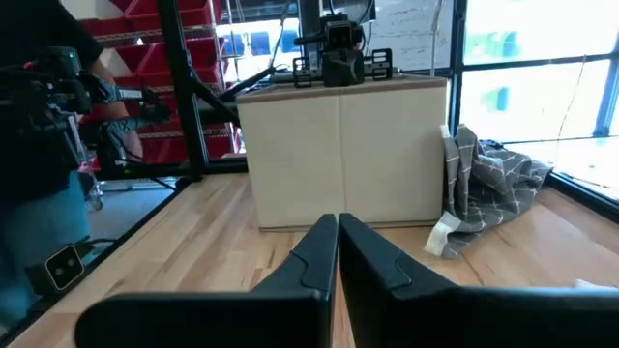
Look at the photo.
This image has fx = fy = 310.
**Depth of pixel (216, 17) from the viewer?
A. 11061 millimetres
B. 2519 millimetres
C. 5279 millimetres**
B. 2519 millimetres

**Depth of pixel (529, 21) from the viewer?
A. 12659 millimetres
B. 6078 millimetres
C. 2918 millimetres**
C. 2918 millimetres

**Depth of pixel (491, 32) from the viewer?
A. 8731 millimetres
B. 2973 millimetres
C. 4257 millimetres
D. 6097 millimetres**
B. 2973 millimetres

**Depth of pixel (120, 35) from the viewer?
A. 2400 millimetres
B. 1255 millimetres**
A. 2400 millimetres

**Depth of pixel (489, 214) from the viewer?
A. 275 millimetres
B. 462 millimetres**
B. 462 millimetres

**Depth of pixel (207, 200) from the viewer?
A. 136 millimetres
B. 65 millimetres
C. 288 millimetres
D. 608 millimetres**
D. 608 millimetres

